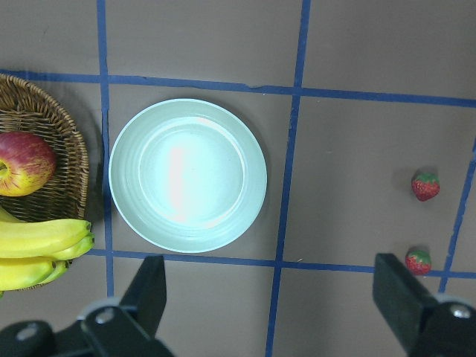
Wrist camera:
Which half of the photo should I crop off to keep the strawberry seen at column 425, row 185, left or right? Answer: left
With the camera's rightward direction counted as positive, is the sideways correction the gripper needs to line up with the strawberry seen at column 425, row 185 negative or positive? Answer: positive
